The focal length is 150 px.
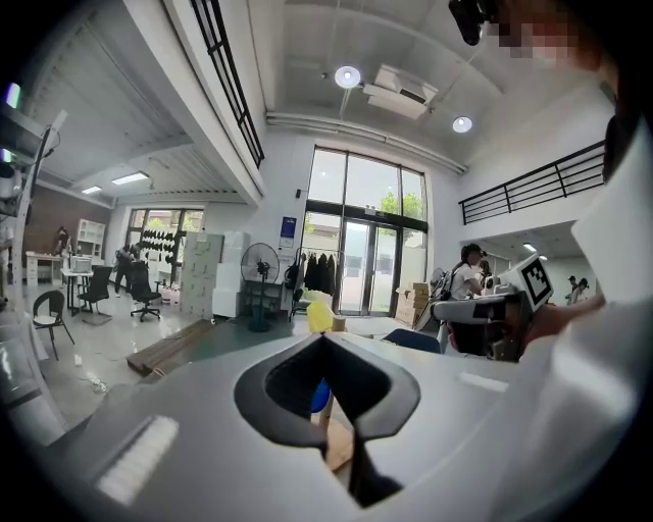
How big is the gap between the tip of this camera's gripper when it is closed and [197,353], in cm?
221.8

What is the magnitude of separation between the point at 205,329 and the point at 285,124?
4.914 meters

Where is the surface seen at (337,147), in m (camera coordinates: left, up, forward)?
(-0.457, 3.156, 3.824)

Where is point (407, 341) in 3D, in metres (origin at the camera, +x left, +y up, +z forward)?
(-0.509, -0.494, 0.770)

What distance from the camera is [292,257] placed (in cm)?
325.0

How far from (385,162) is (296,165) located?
2731 millimetres

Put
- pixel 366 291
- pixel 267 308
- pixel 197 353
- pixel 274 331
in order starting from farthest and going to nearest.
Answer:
pixel 366 291, pixel 267 308, pixel 274 331, pixel 197 353

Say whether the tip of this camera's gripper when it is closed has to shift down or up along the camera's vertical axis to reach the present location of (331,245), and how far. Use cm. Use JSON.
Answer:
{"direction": "up", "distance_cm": 35.1}

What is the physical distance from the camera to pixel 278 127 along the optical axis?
133.89 inches

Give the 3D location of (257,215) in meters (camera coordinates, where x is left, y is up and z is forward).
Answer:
(1.418, 0.938, 3.223)

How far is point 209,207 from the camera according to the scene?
10.166 ft

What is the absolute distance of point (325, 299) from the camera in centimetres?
365.7

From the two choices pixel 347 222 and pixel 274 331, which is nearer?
pixel 274 331

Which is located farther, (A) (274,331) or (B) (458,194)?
(B) (458,194)

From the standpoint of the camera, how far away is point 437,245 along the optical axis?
3733 mm

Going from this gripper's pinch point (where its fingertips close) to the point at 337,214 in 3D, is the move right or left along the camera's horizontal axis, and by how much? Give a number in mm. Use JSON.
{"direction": "right", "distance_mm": 386}

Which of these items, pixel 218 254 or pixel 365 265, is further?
pixel 365 265

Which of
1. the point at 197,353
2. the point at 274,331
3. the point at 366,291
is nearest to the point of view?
the point at 197,353

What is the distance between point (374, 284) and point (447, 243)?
2611 mm

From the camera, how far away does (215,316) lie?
2.628m

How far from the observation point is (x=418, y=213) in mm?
4126

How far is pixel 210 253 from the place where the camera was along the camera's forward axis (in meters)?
2.642

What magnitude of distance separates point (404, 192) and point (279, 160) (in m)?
3.649

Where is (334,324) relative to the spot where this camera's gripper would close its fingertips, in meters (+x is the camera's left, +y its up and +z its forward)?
(-0.013, -0.054, 0.123)

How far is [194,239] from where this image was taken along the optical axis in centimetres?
259.4

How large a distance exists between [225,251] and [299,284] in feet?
5.347

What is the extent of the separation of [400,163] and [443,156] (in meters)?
1.498
